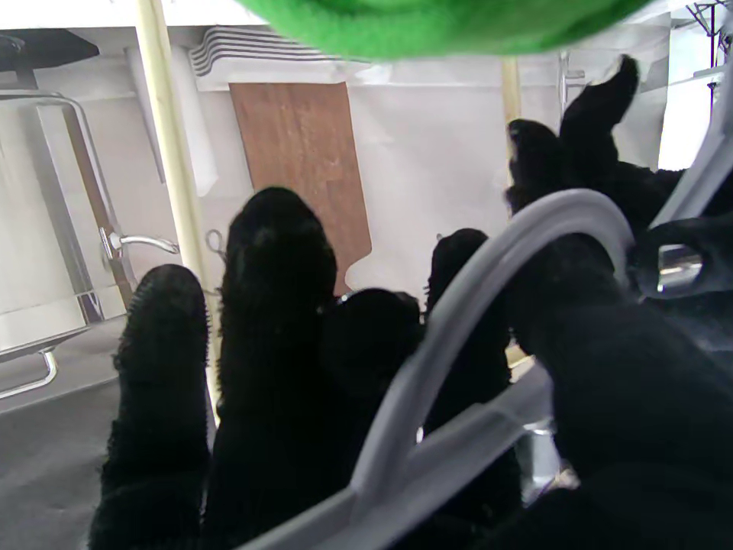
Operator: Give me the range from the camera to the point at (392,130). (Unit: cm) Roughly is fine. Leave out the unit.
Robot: 61
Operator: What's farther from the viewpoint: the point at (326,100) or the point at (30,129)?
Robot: point at (326,100)
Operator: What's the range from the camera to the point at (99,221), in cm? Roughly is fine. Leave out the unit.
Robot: 42
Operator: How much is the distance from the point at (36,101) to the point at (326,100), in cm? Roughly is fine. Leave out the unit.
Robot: 31
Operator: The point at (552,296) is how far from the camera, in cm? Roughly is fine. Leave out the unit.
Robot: 8
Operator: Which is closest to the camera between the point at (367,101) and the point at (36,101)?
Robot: point at (36,101)
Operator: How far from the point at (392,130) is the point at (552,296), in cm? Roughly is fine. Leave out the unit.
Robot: 58
